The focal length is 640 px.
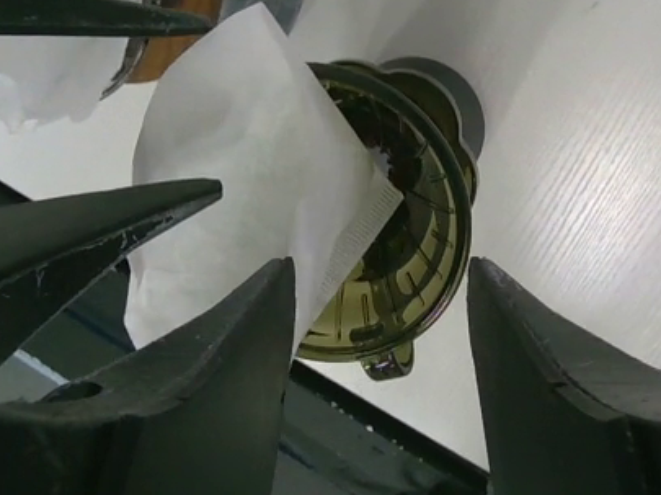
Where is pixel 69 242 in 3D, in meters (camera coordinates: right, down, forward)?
(-0.059, -0.001, 0.150)

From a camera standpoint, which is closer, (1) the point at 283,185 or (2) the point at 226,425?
(2) the point at 226,425

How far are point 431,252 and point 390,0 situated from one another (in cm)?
21.7

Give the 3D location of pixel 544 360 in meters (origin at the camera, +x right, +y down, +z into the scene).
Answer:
(0.029, 0.015, 0.085)

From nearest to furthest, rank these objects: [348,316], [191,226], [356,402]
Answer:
[191,226], [348,316], [356,402]

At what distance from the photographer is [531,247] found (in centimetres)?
40.9

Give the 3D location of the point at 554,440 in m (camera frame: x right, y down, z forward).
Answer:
(0.026, 0.022, 0.074)

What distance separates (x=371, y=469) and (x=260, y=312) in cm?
42.3

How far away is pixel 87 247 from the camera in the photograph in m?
0.15

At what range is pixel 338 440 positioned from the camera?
0.50 m

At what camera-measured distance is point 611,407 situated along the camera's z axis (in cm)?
6.3

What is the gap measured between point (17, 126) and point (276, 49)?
0.15 m

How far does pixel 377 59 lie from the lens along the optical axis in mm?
397

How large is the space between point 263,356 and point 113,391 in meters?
0.04

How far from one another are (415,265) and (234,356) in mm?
151

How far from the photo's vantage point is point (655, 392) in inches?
2.75

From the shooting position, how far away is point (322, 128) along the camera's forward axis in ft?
0.61

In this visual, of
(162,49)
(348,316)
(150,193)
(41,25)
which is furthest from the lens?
(162,49)

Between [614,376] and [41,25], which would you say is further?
[41,25]

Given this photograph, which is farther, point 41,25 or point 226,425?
point 41,25

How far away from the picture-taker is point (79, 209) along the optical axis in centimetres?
16.8

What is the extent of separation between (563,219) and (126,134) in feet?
1.02

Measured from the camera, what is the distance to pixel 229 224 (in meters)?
0.21
